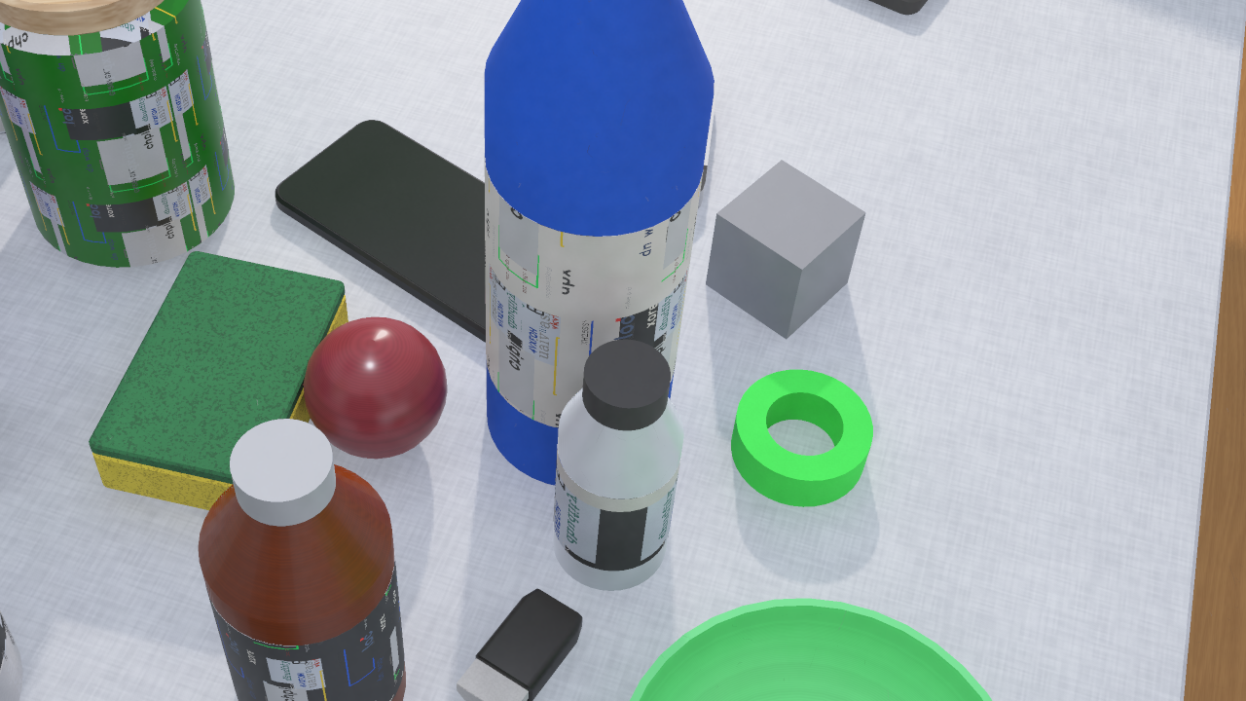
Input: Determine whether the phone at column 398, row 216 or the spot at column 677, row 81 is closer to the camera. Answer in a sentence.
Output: In the comparison between the phone at column 398, row 216 and the spot at column 677, row 81, the closer to the camera is the spot at column 677, row 81.
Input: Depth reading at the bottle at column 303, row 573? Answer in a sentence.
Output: The bottle at column 303, row 573 has a depth from the camera of 47.6 centimetres.
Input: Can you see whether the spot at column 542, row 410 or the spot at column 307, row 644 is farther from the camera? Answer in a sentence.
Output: From the camera's viewpoint, the farther of the spot at column 542, row 410 and the spot at column 307, row 644 is the spot at column 542, row 410.
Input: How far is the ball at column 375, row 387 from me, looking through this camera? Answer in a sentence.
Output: The ball at column 375, row 387 lies at roughly 60.1 centimetres from the camera.
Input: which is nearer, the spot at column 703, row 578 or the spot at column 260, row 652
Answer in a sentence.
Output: Weighing the spot at column 703, row 578 against the spot at column 260, row 652 for camera distance, the nearer is the spot at column 260, row 652.
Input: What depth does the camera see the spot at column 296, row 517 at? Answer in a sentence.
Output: Relative to the camera, the spot at column 296, row 517 sits at a depth of 46.5 centimetres.
